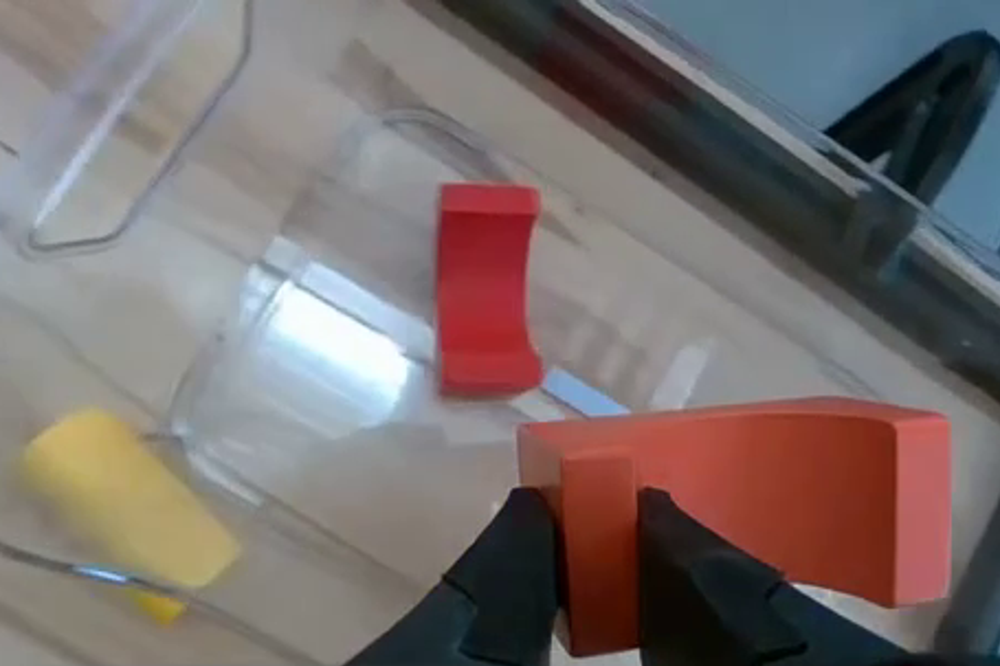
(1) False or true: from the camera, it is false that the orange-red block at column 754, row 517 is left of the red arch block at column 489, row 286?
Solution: True
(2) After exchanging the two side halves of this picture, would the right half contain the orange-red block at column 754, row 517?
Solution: No
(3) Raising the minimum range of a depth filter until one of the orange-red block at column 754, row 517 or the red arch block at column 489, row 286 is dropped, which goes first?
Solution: The orange-red block
